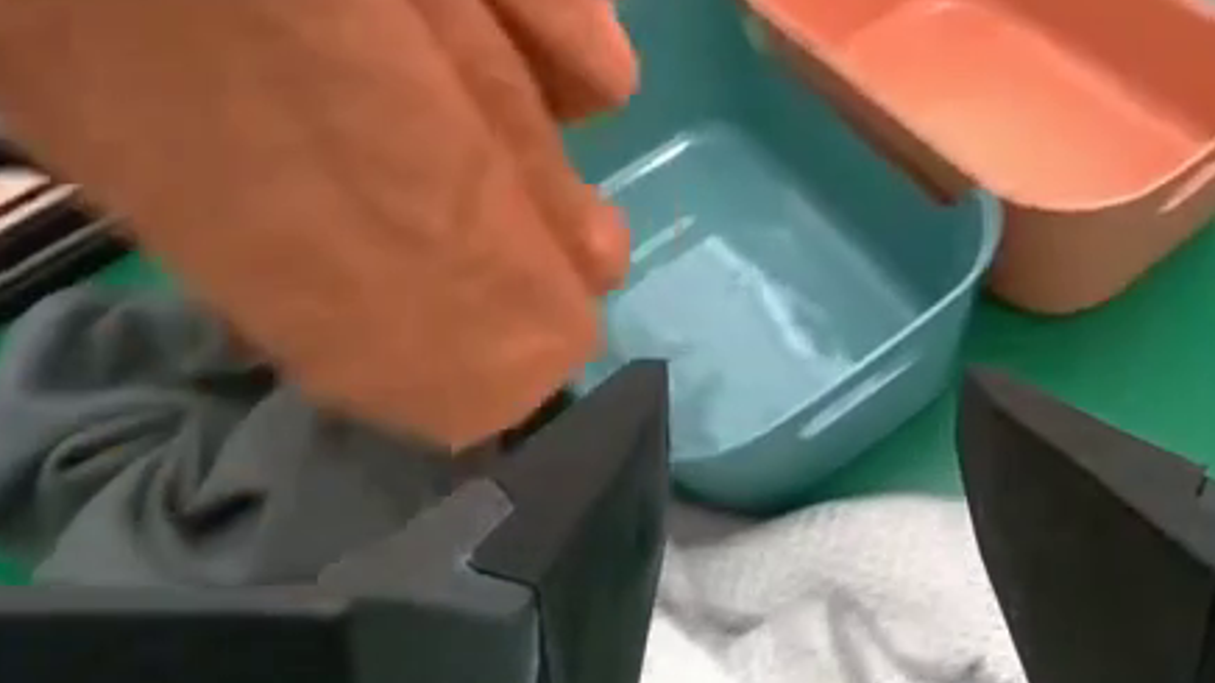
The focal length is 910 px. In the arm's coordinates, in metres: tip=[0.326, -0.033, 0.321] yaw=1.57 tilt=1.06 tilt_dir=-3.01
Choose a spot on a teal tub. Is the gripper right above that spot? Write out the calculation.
Teal tub: pixel (787, 308)
Spot straight below the gripper: below the image
Gap right in the image ≈ -0.052 m
Gap up in the image ≈ 0.233 m
Image right, in the arm's axes = (cos(yaw), sin(yaw)) = (cos(1.57), sin(1.57)) = (0.001, 1.000)
Image up, in the arm's axes = (-sin(yaw), cos(yaw)) = (-1.000, 0.001)
Move = gap right * image right + gap up * image up = -0.052 * (0.001, 1.000) + 0.233 * (-1.000, 0.001) = (-0.233, -0.052) m
Target = tip + move = (0.326, -0.033) + (-0.233, -0.052) = (0.093, -0.085) m
Distance to move = sqrt((-0.233)^2 + (-0.052)^2) = 0.239 m
Lined up (within 0.02 m)? 0.239 >= 0.02, so no
